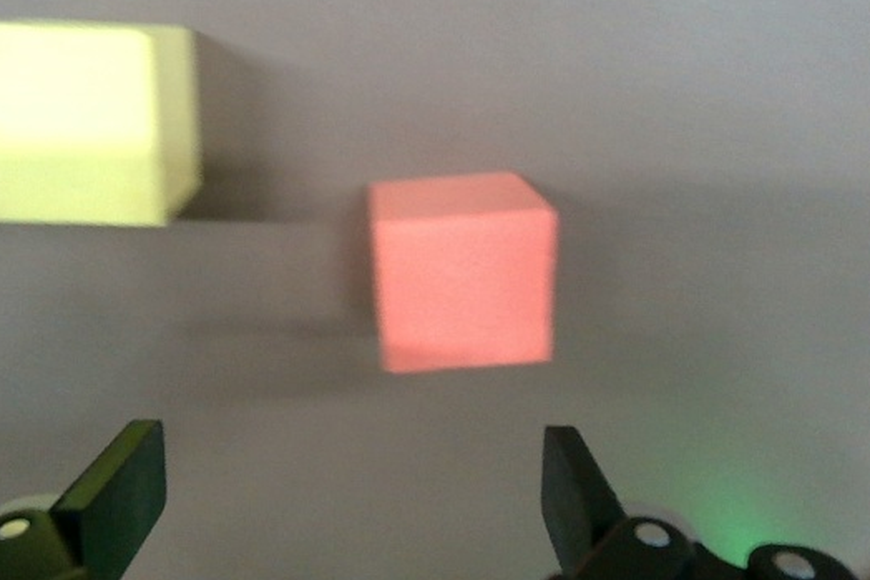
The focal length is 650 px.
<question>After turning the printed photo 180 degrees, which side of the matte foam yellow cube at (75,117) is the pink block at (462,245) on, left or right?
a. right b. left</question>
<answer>b. left</answer>
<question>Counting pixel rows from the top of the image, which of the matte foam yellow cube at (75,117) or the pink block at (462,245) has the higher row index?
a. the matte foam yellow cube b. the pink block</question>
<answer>b. the pink block</answer>
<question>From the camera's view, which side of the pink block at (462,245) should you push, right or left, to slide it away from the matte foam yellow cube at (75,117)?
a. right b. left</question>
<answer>b. left</answer>
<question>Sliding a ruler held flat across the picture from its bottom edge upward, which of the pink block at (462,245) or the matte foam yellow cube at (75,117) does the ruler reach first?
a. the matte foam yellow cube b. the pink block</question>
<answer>b. the pink block</answer>
